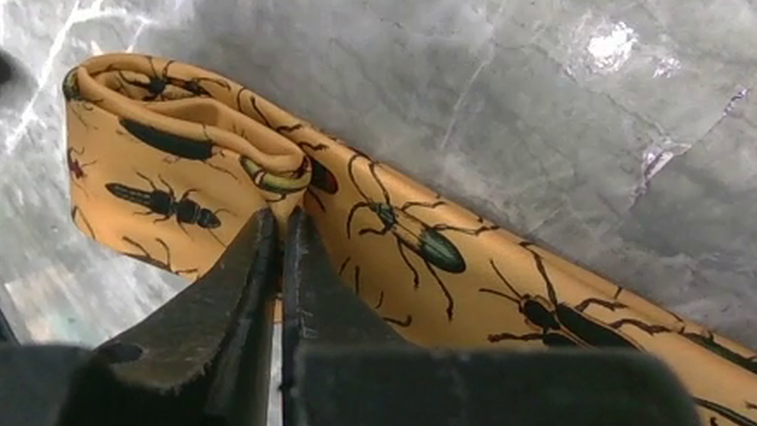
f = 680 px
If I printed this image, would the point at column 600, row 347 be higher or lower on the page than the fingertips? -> lower
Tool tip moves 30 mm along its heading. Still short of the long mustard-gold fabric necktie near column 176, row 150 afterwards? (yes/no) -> no
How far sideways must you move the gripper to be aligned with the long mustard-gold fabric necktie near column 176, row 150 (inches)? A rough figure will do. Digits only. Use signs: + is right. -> -1
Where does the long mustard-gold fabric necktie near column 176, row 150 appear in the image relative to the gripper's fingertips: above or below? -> above
